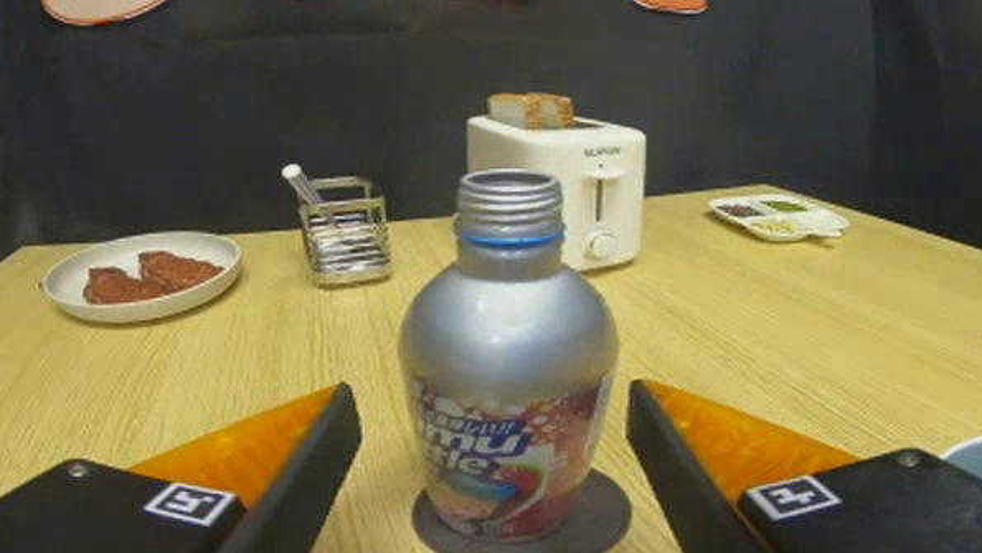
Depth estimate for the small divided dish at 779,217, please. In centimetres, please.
about 56.7 cm

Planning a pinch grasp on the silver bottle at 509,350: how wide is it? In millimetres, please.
about 64 mm

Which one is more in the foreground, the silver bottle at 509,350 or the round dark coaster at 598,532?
the silver bottle

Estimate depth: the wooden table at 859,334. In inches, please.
about 12.3 in

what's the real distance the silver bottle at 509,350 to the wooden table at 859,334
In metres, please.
about 0.330 m

